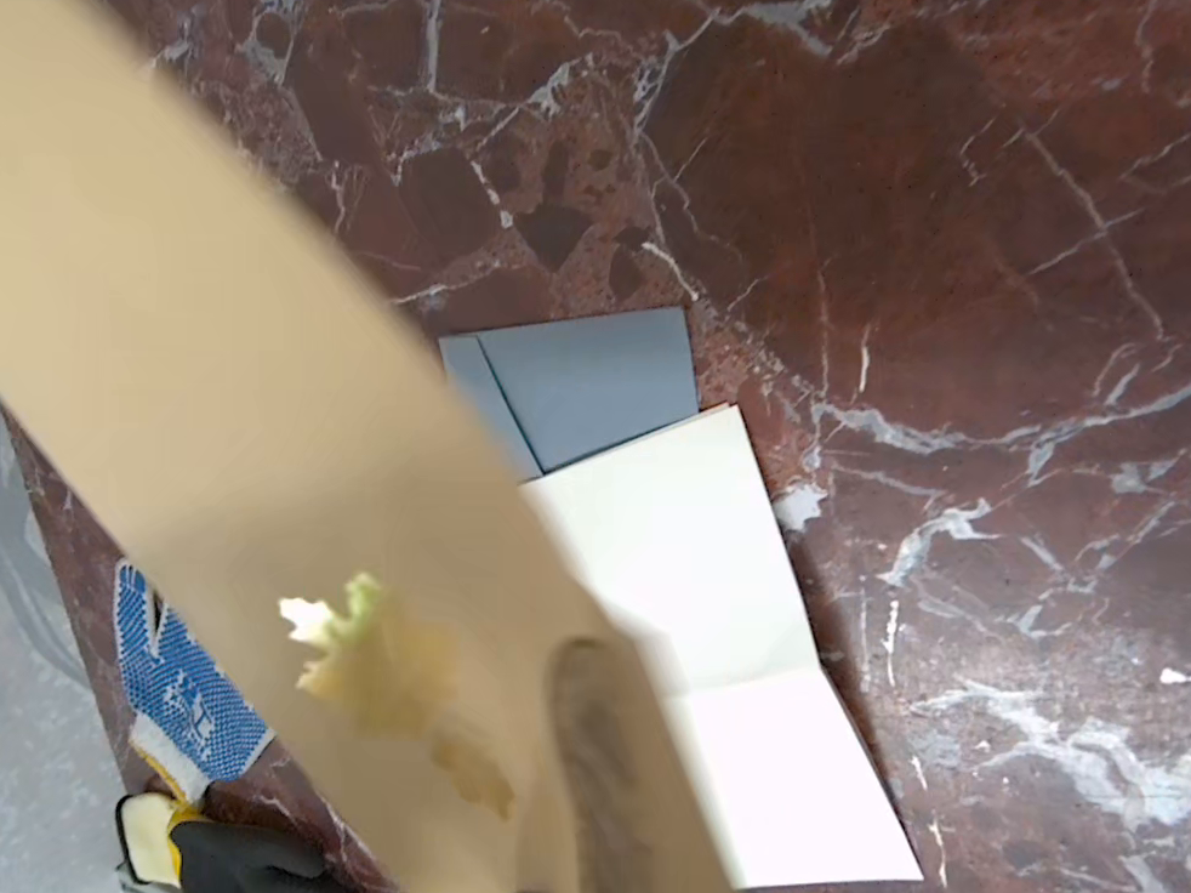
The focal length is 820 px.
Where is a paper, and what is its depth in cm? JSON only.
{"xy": [660, 521], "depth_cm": 32.2}
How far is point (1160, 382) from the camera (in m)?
0.23
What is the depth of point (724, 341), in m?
0.29
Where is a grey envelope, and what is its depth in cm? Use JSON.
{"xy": [570, 388], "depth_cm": 32.6}
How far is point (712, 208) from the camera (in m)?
0.28
